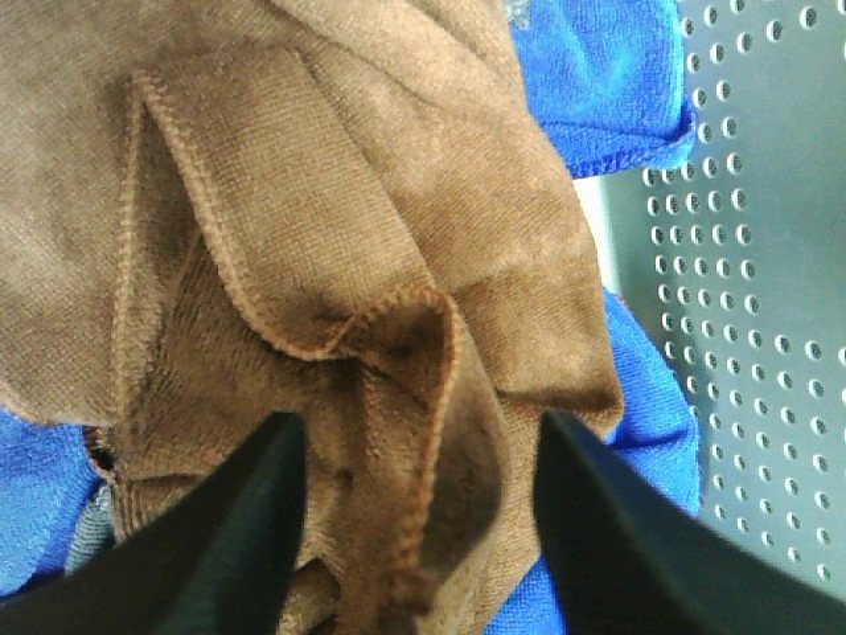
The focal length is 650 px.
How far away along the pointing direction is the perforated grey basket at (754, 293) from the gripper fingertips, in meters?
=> 0.07
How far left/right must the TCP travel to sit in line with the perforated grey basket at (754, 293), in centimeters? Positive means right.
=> +10
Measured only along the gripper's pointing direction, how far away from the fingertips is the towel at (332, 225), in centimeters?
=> 4
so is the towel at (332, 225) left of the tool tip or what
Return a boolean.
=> True
